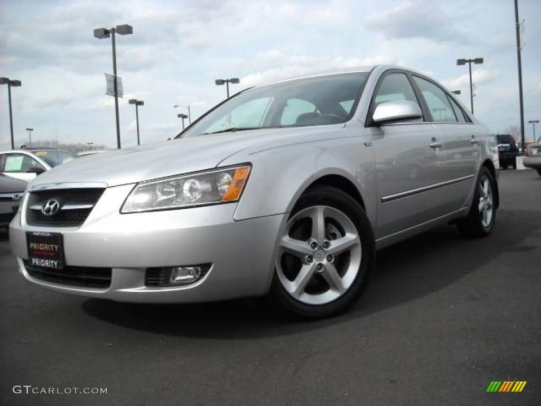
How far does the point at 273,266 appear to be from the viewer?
256 centimetres

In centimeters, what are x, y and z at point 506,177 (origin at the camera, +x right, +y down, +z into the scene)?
(681, -72, 1485)

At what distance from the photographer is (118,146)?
2281 cm

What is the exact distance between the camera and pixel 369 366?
7.31 feet

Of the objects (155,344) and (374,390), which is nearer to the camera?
(374,390)

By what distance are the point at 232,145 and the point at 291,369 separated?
1.18m

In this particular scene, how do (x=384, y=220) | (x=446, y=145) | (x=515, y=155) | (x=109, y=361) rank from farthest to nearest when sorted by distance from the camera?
(x=515, y=155)
(x=446, y=145)
(x=384, y=220)
(x=109, y=361)

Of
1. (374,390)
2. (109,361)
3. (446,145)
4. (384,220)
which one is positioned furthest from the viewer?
(446,145)

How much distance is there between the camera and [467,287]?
3.38 meters

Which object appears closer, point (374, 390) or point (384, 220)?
point (374, 390)

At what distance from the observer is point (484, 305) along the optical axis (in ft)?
9.82

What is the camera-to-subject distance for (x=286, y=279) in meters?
2.72

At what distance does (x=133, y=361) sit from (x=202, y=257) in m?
0.58

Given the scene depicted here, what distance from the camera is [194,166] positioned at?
2502 mm

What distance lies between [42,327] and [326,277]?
167 centimetres

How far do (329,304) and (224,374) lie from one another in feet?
2.72

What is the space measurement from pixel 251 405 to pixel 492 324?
1417 mm

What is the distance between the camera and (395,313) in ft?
9.52

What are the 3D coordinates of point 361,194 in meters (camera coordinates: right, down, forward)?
(0.56, -0.05, 3.16)

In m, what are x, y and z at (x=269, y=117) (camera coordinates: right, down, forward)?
(-0.01, -0.62, 3.73)

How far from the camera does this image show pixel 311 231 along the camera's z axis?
2.86m

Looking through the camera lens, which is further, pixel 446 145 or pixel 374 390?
pixel 446 145

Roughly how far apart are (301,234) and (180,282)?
0.77m
